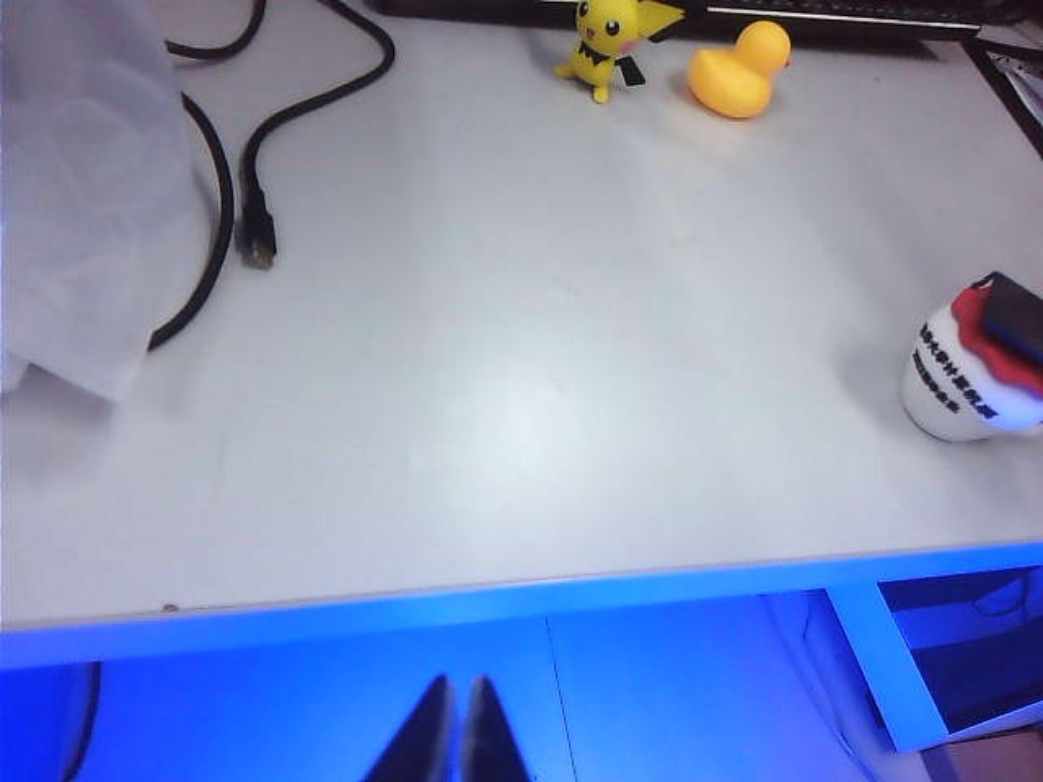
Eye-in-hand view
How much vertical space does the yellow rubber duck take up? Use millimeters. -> 40 mm
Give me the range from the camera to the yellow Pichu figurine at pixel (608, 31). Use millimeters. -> 356 mm
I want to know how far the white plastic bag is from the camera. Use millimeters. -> 224 mm
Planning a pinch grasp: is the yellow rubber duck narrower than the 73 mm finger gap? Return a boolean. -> true
